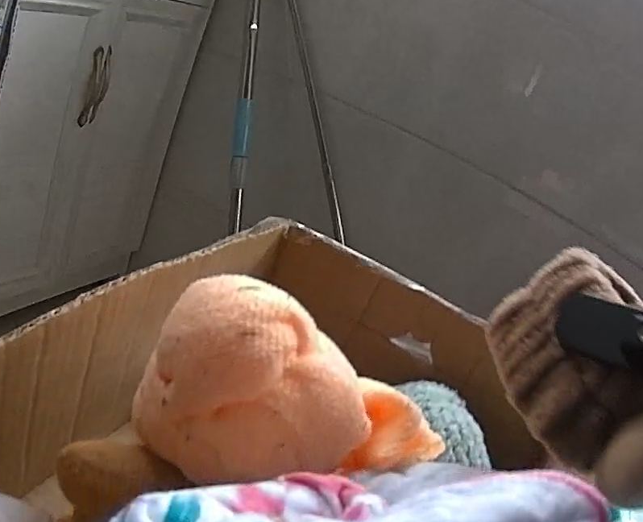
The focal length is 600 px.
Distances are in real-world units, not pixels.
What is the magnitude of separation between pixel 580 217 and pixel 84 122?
0.821 m

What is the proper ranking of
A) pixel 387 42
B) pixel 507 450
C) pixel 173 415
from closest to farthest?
pixel 173 415
pixel 507 450
pixel 387 42

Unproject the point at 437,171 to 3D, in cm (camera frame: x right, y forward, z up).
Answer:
(19.6, 101.0, 15.6)

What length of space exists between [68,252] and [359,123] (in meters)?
0.577

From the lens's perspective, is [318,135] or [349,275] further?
[318,135]

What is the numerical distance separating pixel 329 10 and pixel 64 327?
37.57 inches

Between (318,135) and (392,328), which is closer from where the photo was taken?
(392,328)

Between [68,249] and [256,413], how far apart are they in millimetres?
975

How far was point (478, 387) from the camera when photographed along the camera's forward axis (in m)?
0.324

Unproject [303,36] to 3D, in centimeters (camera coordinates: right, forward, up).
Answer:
(-2.6, 105.4, 41.5)

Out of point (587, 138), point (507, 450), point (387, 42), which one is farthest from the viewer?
point (387, 42)

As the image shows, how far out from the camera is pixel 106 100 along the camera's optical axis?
96.3cm

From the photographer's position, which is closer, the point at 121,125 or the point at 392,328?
the point at 392,328

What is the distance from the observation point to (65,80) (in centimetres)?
84.5

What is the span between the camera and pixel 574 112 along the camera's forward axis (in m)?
0.898

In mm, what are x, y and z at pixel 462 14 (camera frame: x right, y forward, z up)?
(239, 939, 421)

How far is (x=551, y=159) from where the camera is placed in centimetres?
92.9

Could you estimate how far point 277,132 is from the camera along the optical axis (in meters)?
1.104

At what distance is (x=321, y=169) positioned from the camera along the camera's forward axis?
3.558 feet

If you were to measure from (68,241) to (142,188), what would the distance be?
0.201 metres

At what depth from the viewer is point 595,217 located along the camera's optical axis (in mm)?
916

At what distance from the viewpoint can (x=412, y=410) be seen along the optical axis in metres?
0.230

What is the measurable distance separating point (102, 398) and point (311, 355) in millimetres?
100
